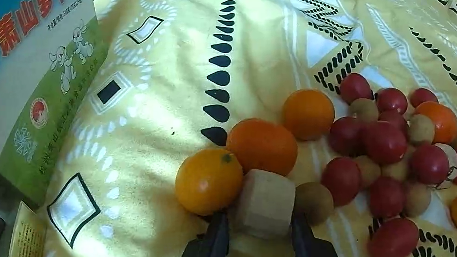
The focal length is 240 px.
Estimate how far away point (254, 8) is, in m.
0.245
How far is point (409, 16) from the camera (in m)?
0.336
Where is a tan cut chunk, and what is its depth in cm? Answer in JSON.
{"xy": [266, 204], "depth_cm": 10.8}
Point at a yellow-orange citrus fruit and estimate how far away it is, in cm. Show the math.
Location: (209, 181)
Edge pixels: (177, 200), (239, 162)
Span in pixels = √((239 − 177)² + (200 − 162)²) = 73 px
Physical span ≈ 3.5 cm
Depth = focal length × physical span ÷ span in pixels = 240 × 3.5 ÷ 73 = 11.5 cm
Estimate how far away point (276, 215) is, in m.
0.108
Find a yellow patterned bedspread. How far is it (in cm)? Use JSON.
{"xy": [169, 94], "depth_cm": 16.0}
